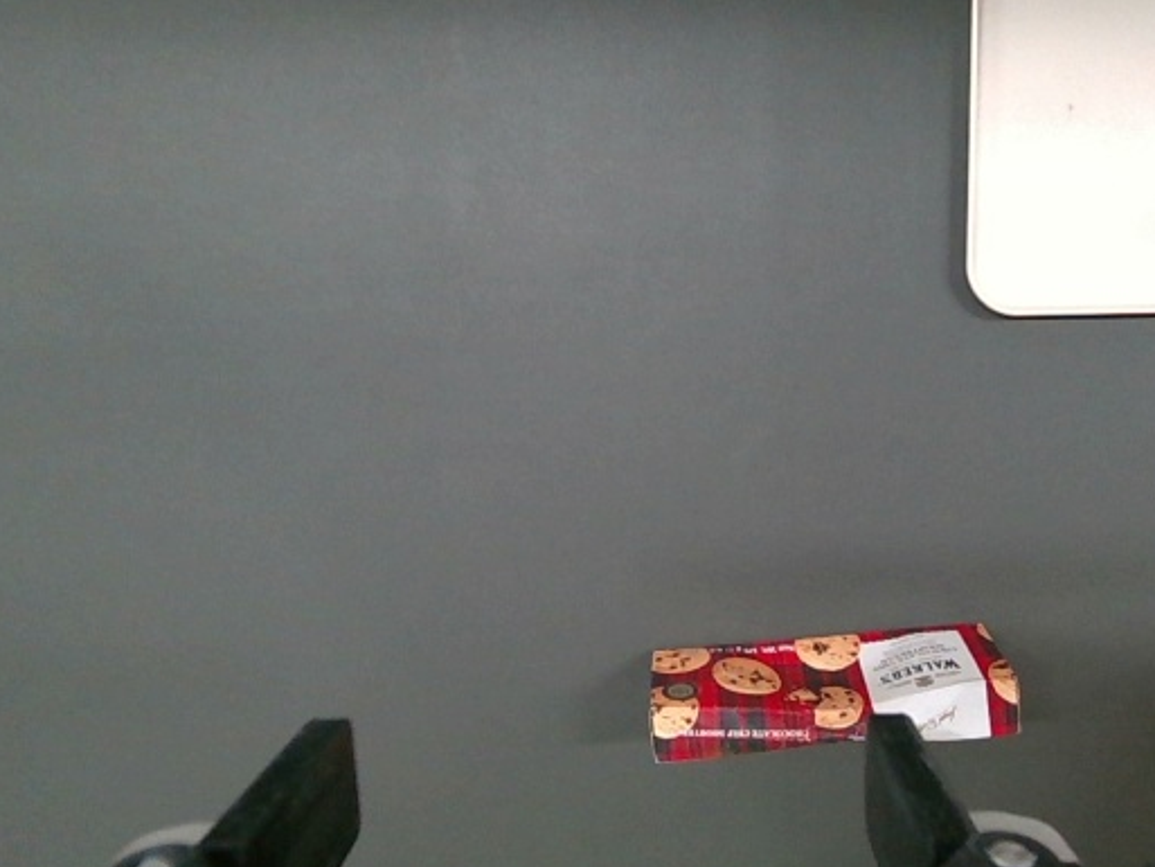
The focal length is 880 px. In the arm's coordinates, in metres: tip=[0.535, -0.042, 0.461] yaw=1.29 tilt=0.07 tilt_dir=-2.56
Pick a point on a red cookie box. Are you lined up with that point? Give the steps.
Red cookie box: pixel (793, 692)
Where the gripper would land: (684, 437)
Gap right in the picture ≈ 0.073 m
Gap up in the picture ≈ -0.163 m
Picture right, in the arm's axes = (cos(yaw), sin(yaw)) = (cos(1.29), sin(1.29)) = (0.277, 0.961)
Picture up, in the arm's axes = (-sin(yaw), cos(yaw)) = (-0.961, 0.277)
Move = gap right · picture right + gap up · picture up = 0.073 · (0.277, 0.961) + (-0.163) · (-0.961, 0.277) = (0.177, 0.025) m
Goal = tip + move = (0.535, -0.042) + (0.177, 0.025) = (0.712, -0.017) m
Length of the move = √(0.177² + 0.025²) = 0.179 m
Lined up (within 0.02 m)? 0.179 ≥ 0.02, so no
